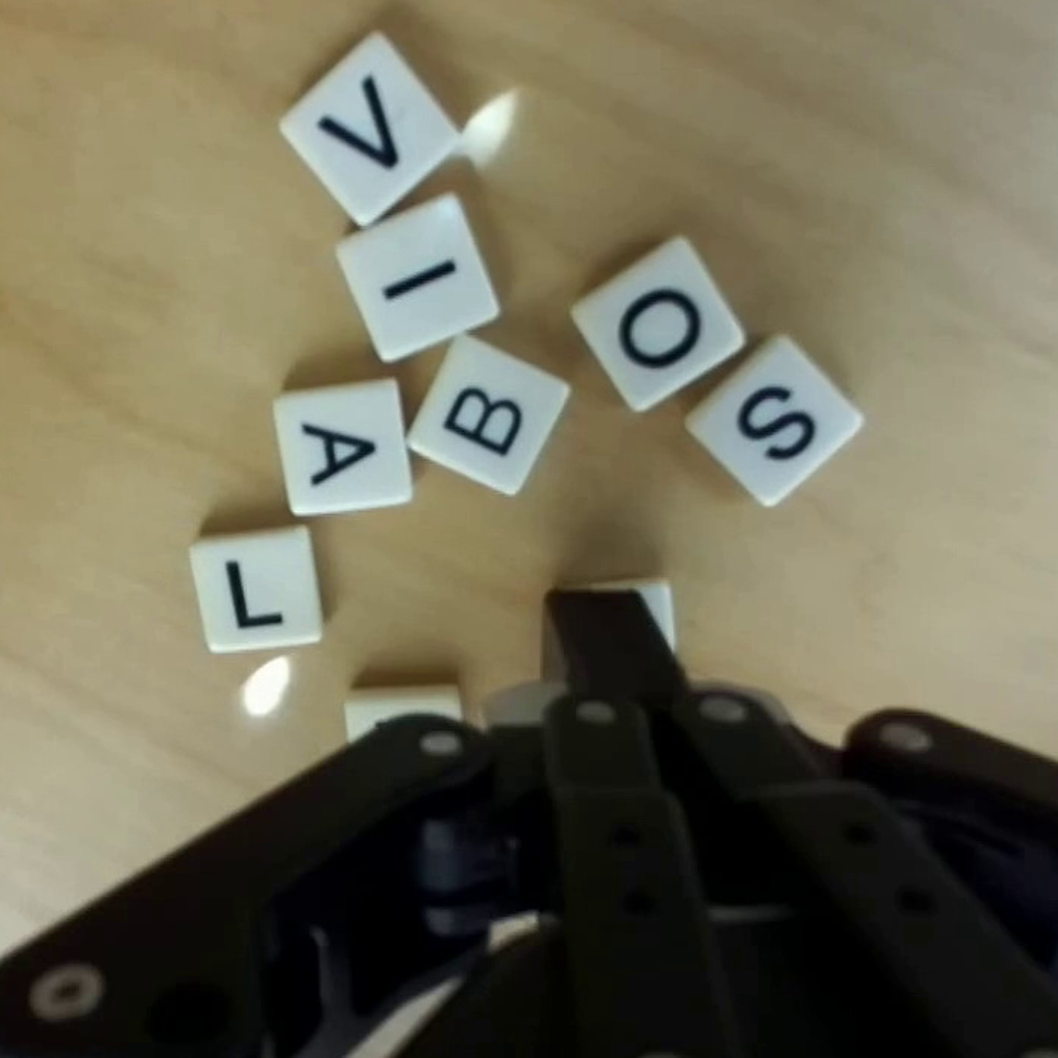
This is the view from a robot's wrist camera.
For my lab report, what is the width of the white tile at (x=654, y=319), in cm? Tell me briefly.
=> 1.9 cm wide.
Find the distance between the white tile at (x=654, y=319) and the camera. Report lengths in cm. Tell me briefly.
=> Depth: 15.8 cm.
